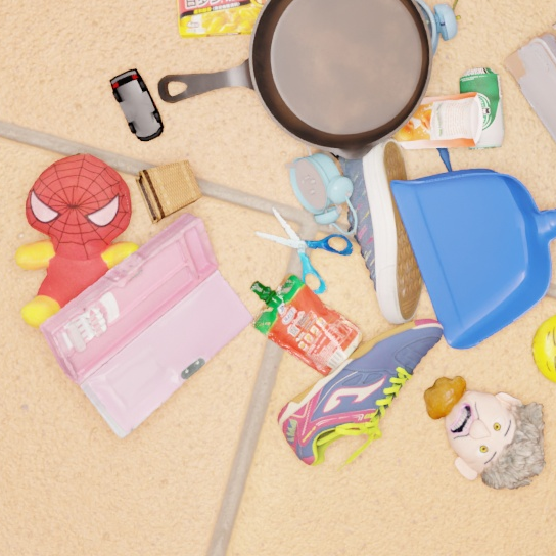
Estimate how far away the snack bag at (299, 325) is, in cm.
119.9
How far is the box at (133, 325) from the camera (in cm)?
113.8
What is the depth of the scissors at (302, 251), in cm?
120.1
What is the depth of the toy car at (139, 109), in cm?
119.4
